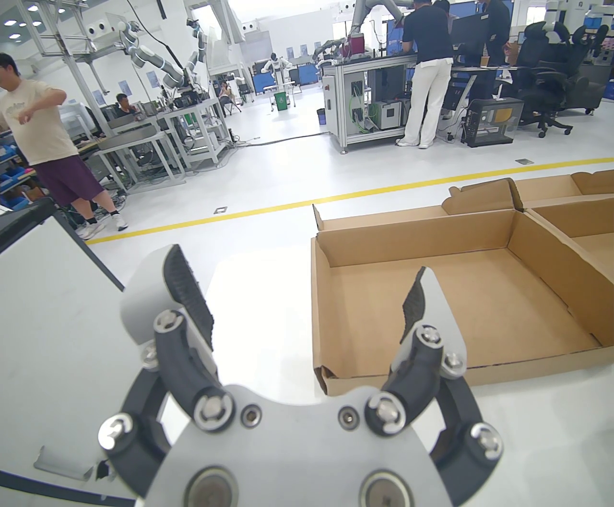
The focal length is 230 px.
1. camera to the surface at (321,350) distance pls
21.8cm
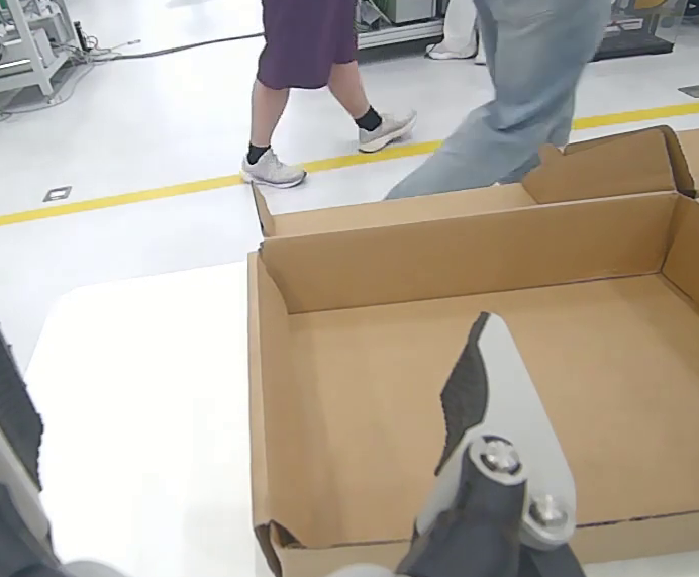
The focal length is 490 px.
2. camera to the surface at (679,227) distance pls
40.9cm
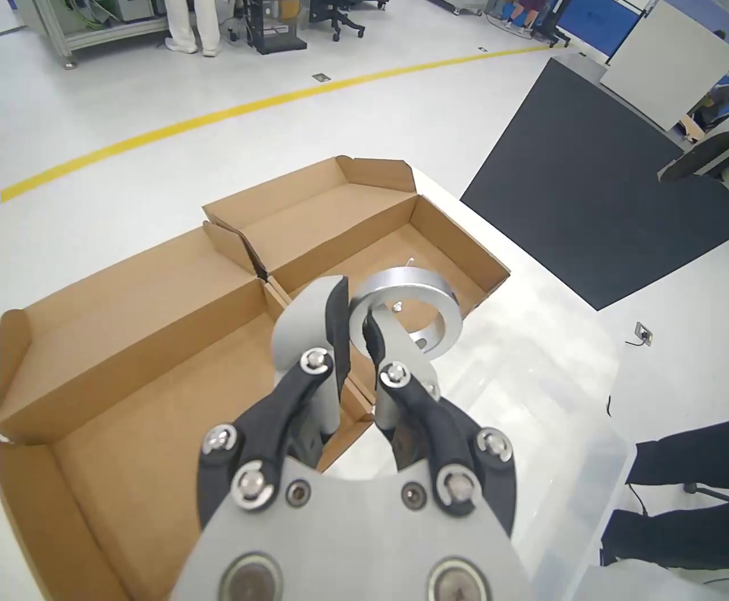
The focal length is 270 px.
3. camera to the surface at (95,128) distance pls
145.2cm
